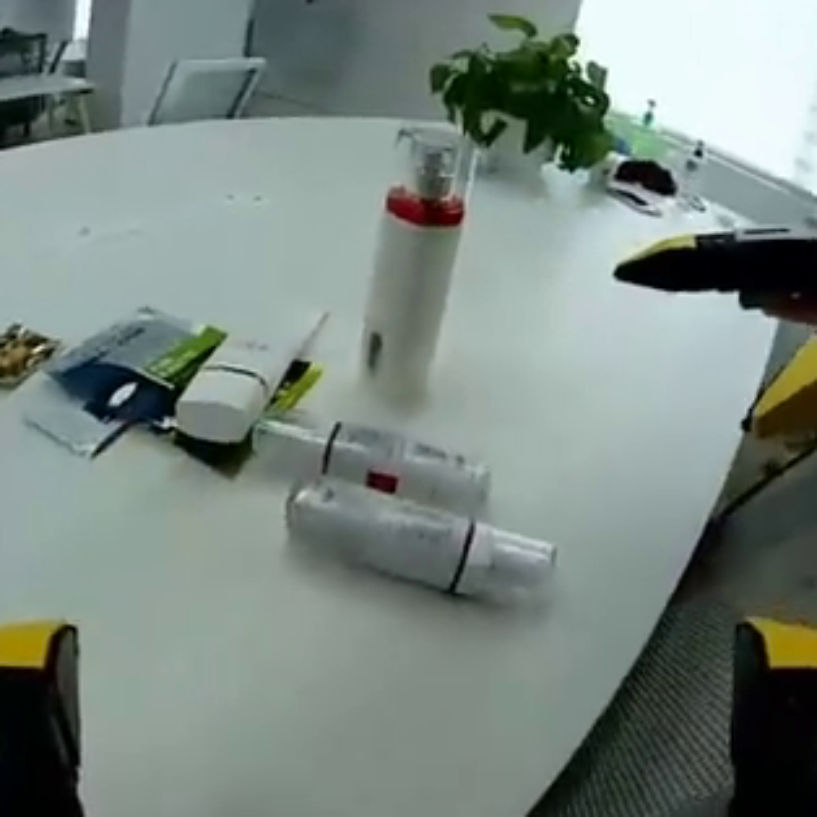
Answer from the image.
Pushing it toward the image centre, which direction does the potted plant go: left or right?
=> left
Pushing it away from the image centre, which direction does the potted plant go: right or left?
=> right
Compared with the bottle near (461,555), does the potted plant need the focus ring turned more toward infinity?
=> yes
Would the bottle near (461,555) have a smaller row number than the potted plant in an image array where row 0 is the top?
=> no
